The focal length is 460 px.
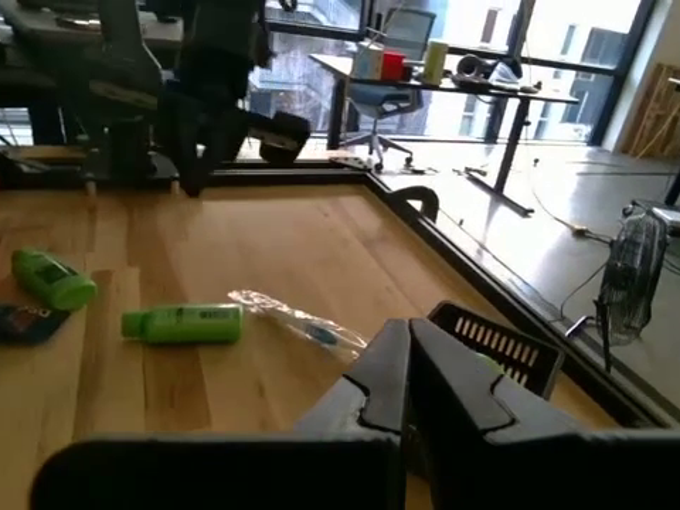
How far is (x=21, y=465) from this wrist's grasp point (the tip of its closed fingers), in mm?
302

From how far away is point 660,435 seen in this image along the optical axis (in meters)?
0.033

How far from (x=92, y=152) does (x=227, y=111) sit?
0.421 meters

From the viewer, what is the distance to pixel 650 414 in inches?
14.36

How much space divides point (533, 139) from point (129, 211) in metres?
4.800

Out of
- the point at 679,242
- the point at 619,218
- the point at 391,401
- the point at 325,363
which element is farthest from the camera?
the point at 619,218

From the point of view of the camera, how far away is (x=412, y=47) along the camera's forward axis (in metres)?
3.431

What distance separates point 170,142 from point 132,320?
0.499 feet

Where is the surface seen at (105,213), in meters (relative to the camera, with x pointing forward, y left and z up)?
(0.595, 0.294, 0.053)

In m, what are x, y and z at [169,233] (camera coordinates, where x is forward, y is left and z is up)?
(0.569, 0.206, 0.027)

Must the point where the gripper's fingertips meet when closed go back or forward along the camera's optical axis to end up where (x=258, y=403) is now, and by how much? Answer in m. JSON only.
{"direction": "forward", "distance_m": 0.247}

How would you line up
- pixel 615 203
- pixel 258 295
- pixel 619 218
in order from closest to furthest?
pixel 258 295, pixel 619 218, pixel 615 203

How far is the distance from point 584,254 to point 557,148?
2.575 m

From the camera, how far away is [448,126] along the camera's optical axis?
4087 mm

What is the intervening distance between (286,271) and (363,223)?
0.178 m

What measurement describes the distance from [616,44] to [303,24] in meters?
3.267

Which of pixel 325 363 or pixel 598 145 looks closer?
pixel 325 363

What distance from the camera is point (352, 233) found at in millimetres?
632

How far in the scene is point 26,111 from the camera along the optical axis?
0.931 meters

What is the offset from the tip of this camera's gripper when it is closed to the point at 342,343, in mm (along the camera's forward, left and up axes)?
(307, 15, -62)

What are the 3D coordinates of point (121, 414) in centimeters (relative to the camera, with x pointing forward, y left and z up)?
(33.2, 15.4, -11.3)

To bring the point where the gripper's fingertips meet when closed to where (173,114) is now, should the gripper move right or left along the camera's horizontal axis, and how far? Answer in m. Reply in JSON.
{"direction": "left", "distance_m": 0.150}

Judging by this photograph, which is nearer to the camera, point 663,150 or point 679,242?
point 679,242

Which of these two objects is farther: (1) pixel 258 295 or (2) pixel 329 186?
(2) pixel 329 186

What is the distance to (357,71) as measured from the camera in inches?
95.27

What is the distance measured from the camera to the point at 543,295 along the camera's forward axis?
86.67 inches

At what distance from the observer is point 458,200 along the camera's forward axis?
10.541 feet
